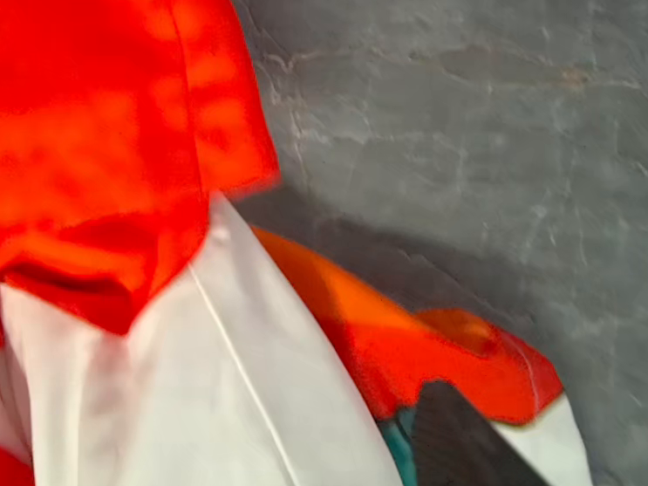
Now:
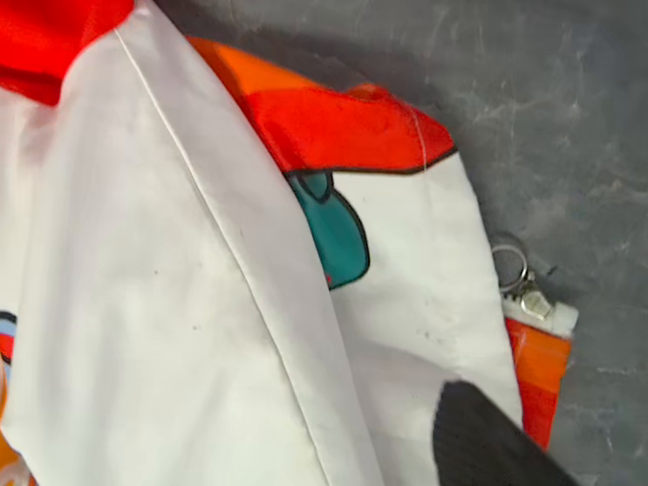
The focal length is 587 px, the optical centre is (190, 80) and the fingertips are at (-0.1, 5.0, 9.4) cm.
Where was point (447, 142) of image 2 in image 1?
[556, 384]
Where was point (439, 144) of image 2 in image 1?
[550, 390]
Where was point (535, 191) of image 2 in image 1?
[635, 416]
